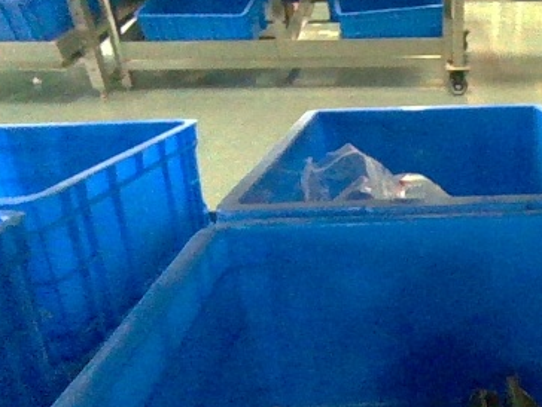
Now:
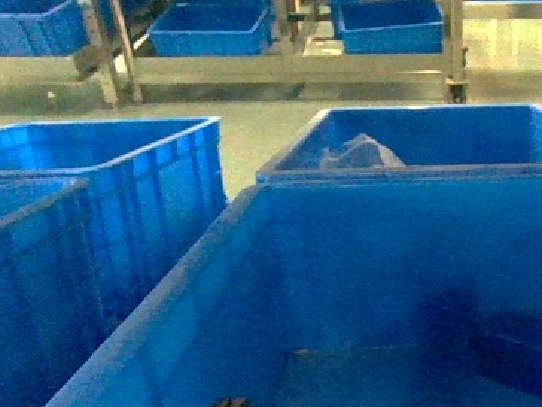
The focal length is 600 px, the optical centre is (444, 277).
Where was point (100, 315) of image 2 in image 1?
[44, 367]
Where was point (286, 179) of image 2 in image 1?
[249, 217]
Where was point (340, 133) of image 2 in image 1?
[326, 139]
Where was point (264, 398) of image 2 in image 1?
out of view
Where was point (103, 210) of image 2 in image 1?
[49, 243]
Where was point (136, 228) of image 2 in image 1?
[92, 257]
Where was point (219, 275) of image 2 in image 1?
[150, 365]
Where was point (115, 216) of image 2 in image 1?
[65, 247]
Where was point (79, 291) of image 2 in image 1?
[14, 345]
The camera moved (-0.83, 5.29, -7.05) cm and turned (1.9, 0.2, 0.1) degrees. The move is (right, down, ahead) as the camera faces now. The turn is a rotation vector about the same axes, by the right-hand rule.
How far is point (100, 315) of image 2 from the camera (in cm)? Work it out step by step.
Match in image 1: (44, 367)
Lens distortion: small
With the camera's turn undone = (44, 367) rotated by (-1.9, -0.2, -0.1) degrees = (39, 388)
Disparity in y = 388 - 315 = 73 px
Pixels from centre = 388 - 277 = 111 px
Depth = (focal length * move down - pixels from centre * move ahead) / disparity = (600 * 5.29 - 111 * (-7.05)) / 73 = (3174 - (-782.55)) / 73 = 3956.55 / 73 = 54.2 cm
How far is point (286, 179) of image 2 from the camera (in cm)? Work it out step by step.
Match in image 1: (249, 217)
Lens distortion: small
With the camera's turn undone = (249, 217) rotated by (-1.9, -0.2, -0.1) degrees = (247, 237)
Disparity in y = 237 - 179 = 58 px
Pixels from centre = 237 - 277 = -40 px
Depth = (focal length * move down - pixels from centre * move ahead) / disparity = (600 * 5.29 - (-40) * (-7.05)) / 58 = (3174 - 282) / 58 = 2892 / 58 = 49.9 cm
